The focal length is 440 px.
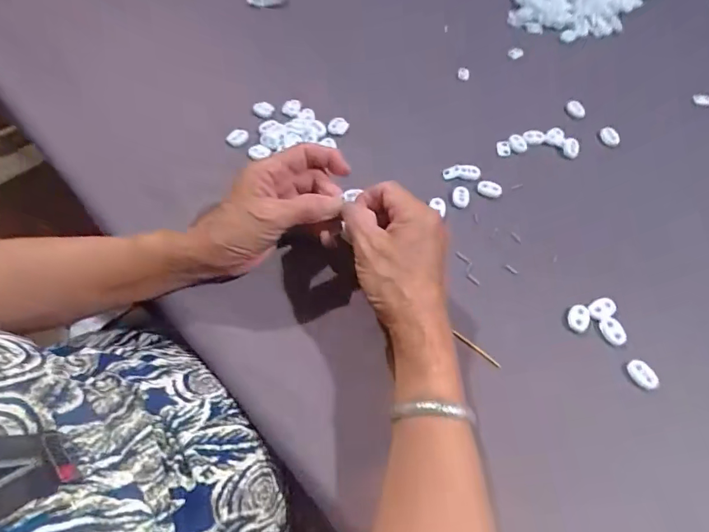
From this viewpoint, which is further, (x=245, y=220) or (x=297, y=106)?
(x=297, y=106)

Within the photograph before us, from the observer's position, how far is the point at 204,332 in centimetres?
35.2

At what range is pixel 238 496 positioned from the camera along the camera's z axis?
291 mm

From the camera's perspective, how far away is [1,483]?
181 millimetres

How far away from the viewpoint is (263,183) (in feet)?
1.104

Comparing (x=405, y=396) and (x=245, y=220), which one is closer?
(x=405, y=396)

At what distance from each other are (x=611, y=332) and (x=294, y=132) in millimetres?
344

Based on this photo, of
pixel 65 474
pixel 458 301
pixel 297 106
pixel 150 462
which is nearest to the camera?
pixel 65 474

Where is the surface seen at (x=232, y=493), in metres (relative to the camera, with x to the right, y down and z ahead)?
(-0.081, 0.150, 0.289)

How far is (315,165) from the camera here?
1.175ft

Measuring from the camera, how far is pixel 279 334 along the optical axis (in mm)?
343

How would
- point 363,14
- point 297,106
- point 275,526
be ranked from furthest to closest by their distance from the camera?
1. point 297,106
2. point 275,526
3. point 363,14

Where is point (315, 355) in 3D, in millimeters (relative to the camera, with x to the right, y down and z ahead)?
(-30, 68, 331)

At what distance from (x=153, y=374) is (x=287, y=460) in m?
0.116

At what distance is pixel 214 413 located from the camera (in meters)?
0.316

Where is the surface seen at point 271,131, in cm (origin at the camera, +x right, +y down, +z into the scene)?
(-8.6, -14.0, 45.5)

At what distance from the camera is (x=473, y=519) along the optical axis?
0.250 m

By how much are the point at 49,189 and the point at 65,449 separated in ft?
2.072

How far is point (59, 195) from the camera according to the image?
0.703 metres

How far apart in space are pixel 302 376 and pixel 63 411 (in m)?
0.149

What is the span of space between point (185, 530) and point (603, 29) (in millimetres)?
706

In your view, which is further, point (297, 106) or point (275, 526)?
point (297, 106)

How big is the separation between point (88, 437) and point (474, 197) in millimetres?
358
